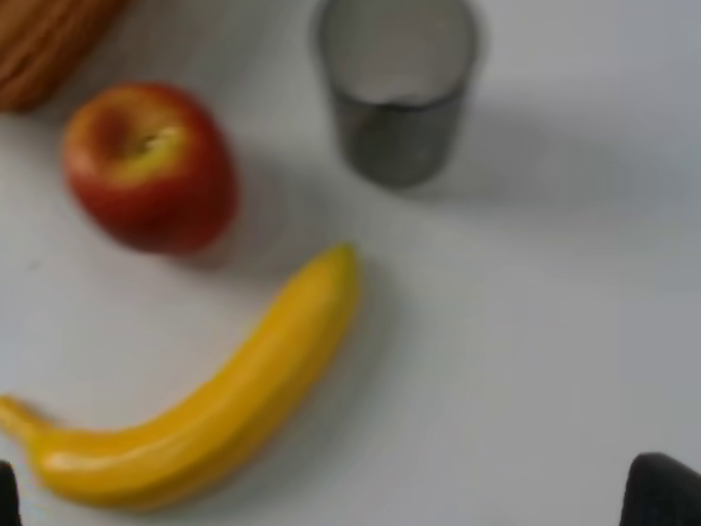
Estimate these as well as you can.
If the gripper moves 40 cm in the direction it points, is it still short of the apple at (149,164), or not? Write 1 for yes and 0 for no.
0
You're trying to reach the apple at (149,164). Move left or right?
I'd say left.
